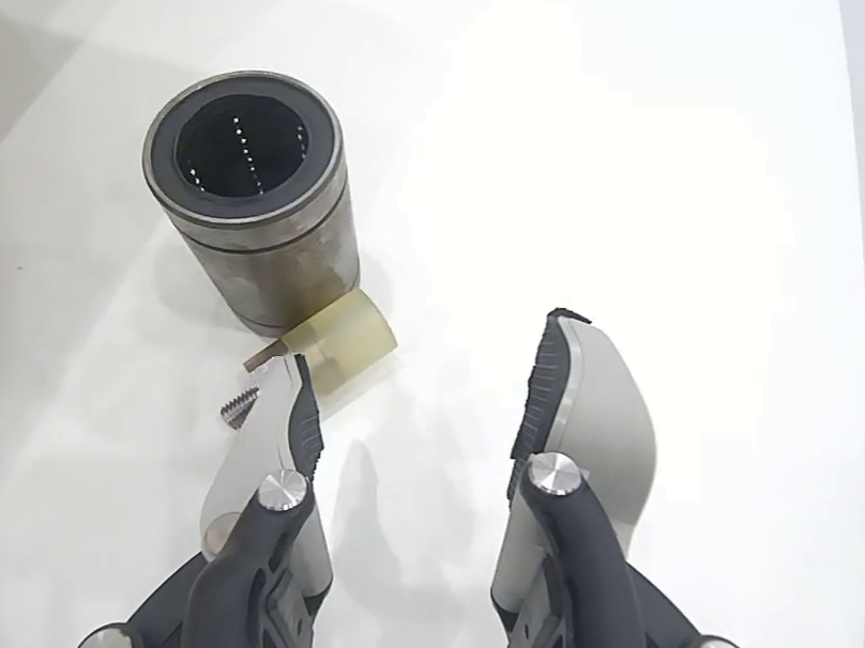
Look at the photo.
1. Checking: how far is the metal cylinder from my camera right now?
15.4 centimeters
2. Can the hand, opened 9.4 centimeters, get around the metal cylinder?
Yes
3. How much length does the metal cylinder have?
7.5 centimeters
